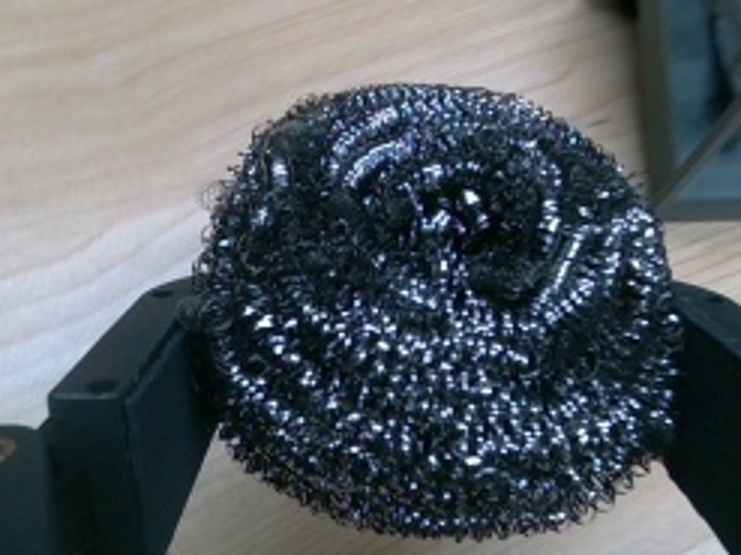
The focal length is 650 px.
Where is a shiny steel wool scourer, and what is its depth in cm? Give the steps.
Location: (439, 322)
Edges: (199, 312), (673, 312)
Size in the image = 673 - 199 = 474 px
Real size ≈ 5.8 cm
Depth = focal length × real size / size in the image = 650 × 5.8 / 474 = 8.0 cm
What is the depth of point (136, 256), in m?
0.180
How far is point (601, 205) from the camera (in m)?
0.079
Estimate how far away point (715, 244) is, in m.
0.196
